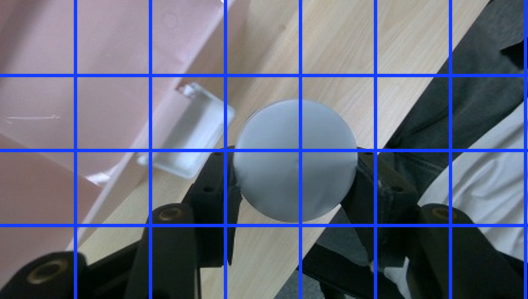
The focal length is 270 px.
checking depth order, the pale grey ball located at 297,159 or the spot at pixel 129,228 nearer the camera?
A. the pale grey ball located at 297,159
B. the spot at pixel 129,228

A. the pale grey ball located at 297,159

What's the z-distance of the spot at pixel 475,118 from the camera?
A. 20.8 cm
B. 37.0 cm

B. 37.0 cm

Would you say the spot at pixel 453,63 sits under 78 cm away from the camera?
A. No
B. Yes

B. Yes

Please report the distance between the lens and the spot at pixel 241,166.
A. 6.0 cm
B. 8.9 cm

B. 8.9 cm

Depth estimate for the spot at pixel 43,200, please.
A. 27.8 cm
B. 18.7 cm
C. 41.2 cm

B. 18.7 cm

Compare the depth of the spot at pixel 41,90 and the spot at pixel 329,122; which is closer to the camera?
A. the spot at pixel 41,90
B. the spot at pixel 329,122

B. the spot at pixel 329,122

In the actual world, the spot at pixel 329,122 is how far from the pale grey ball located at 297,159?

1.6 cm

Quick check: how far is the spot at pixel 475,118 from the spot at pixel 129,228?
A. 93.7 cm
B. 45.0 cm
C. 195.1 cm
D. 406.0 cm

B. 45.0 cm

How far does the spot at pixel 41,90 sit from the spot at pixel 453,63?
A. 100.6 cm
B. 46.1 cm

B. 46.1 cm

